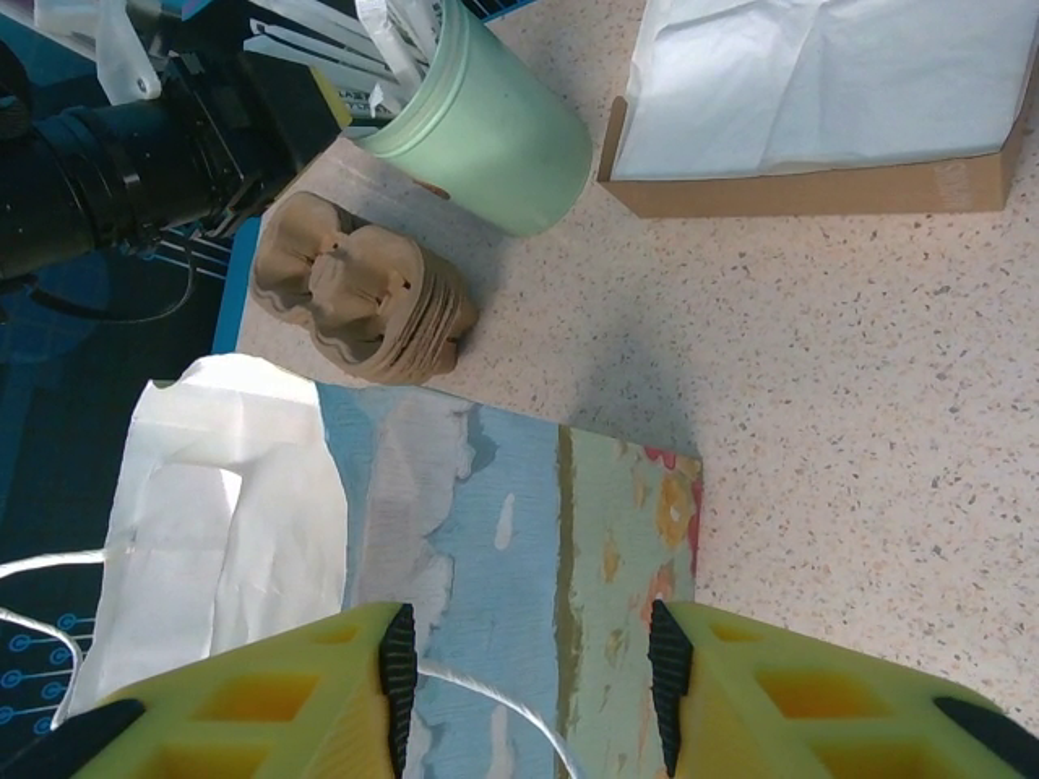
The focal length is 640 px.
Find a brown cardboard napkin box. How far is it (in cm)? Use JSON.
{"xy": [953, 185], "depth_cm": 29.4}
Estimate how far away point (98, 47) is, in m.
0.301
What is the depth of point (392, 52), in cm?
32.9
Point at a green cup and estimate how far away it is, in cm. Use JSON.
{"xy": [484, 137], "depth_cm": 39.8}
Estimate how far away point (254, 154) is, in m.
0.306
